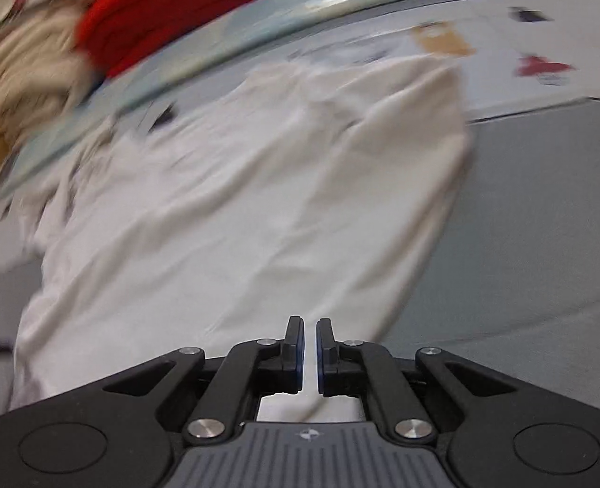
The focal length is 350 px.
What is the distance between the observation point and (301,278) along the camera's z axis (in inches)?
9.37

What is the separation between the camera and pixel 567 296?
0.168 m

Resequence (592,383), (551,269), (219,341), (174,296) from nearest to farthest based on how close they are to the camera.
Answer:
(592,383) < (551,269) < (219,341) < (174,296)

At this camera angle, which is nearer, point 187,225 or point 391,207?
point 391,207

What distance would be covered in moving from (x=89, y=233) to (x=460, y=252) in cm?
41.1

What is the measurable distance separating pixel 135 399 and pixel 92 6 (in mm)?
1132

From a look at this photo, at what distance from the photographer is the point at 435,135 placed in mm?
275

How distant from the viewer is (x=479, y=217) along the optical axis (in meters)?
0.223

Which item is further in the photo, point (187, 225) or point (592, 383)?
point (187, 225)

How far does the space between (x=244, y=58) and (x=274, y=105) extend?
0.196 meters

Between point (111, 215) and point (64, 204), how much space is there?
0.584 feet

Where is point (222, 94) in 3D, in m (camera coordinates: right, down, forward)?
(-0.111, -0.212, 0.461)

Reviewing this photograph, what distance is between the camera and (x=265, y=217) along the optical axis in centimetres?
28.7

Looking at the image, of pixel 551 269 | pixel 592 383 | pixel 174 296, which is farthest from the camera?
pixel 174 296

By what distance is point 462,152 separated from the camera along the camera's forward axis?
0.257 metres

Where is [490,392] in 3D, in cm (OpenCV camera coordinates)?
(4.4, 3.5, 6.8)

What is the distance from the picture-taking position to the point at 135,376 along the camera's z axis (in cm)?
7.4

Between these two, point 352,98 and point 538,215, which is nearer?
point 538,215

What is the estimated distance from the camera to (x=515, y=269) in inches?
7.56

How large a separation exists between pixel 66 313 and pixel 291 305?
28.1cm

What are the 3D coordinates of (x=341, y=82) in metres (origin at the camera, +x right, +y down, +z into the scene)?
(0.043, -0.169, 0.340)

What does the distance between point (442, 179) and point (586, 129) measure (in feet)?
0.503

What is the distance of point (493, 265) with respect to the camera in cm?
20.0
